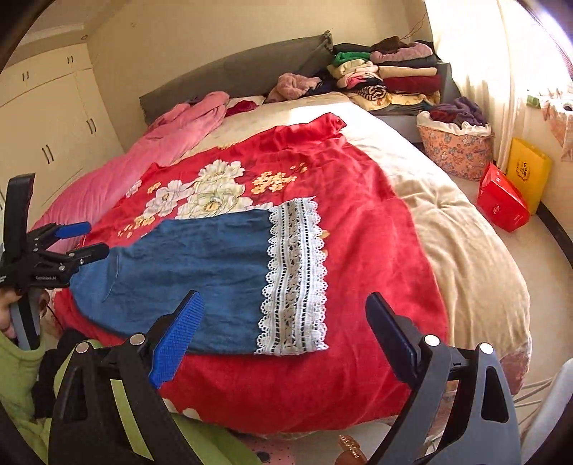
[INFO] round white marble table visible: No.
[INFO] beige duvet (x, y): column 466, row 250
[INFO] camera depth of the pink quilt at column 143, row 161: 30 inches.
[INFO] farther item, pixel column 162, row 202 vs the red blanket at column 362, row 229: Pixel column 162, row 202.
